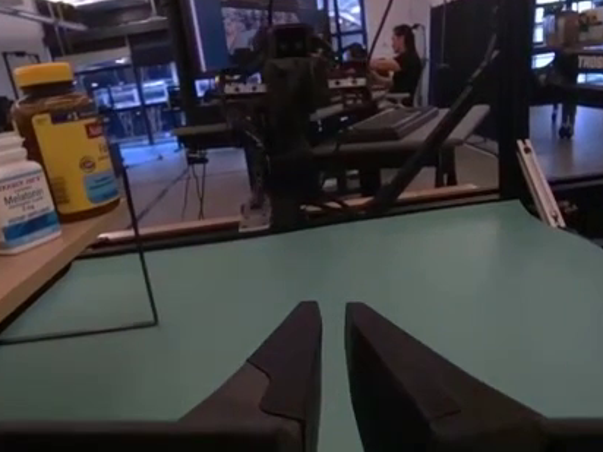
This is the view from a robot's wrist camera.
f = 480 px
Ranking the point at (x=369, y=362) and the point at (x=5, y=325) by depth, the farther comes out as the point at (x=5, y=325).
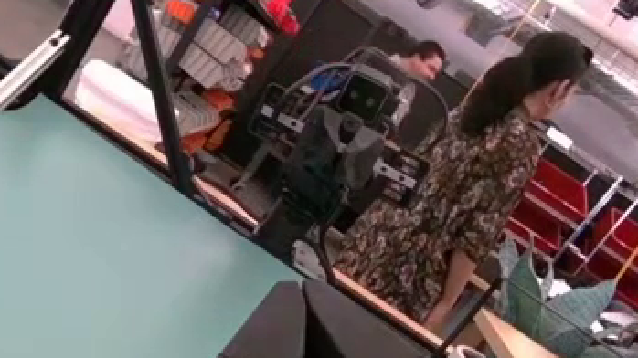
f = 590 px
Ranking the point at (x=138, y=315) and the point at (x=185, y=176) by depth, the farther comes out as the point at (x=185, y=176).
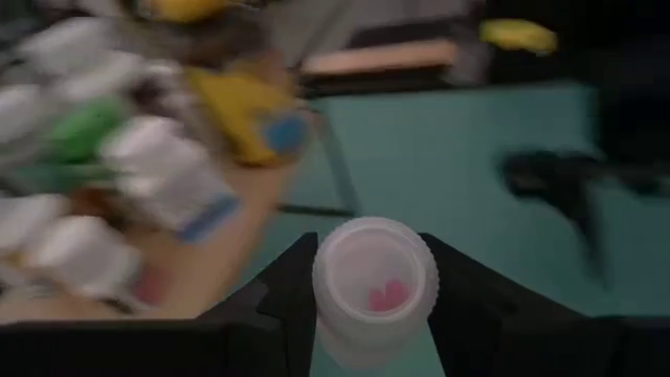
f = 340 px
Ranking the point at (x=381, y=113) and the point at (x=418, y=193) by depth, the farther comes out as the point at (x=381, y=113).
